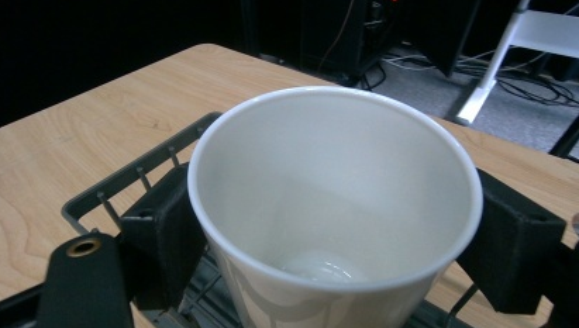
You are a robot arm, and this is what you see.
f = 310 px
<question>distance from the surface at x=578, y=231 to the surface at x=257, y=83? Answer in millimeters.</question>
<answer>360 mm</answer>
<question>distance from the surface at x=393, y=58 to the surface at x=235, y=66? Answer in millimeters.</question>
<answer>1569 mm</answer>
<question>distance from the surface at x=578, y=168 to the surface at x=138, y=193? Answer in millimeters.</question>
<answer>407 mm</answer>
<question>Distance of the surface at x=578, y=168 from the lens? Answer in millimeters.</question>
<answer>286 mm</answer>
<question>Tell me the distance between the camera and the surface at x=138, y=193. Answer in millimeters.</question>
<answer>269 mm</answer>
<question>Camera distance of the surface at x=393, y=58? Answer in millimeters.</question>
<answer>1780 mm</answer>
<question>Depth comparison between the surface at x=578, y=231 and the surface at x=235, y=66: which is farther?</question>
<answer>the surface at x=235, y=66</answer>
